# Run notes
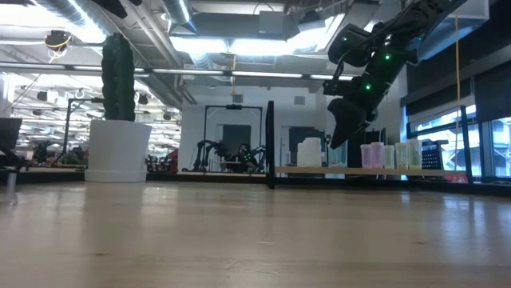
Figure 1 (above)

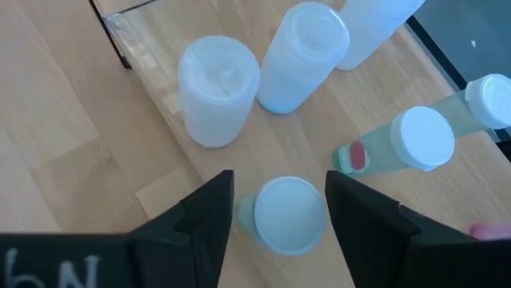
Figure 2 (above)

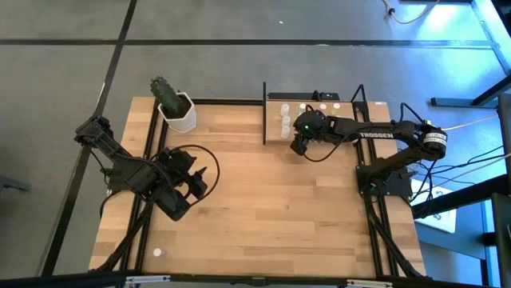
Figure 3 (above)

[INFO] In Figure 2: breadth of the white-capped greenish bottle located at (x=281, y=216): 0.027 m
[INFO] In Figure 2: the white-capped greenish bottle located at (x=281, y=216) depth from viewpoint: 0.088 m
